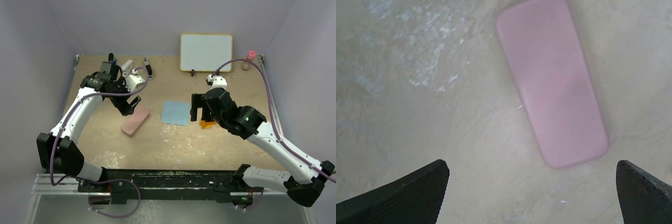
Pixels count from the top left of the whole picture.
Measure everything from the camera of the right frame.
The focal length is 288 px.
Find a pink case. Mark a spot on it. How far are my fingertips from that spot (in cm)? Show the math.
Where the fingertips would meet: at (531, 168), depth ≈ 14.8 cm
Pink case: at (551, 87), depth ≈ 26.6 cm
Forward = object depth - fingertip depth = 26.6 - 14.8 = 11.8 cm
Right of the fingertips ≈ 1.2 cm
Down from the fingertips ≈ -5.4 cm
Total distance = sqrt(forward^2 + right^2 + down^2) = sqrt(11.8^2 + 1.2^2 + (-5.4)^2) = 13.0 cm
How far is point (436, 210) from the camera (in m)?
0.131
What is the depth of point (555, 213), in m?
0.342
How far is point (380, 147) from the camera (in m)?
0.320
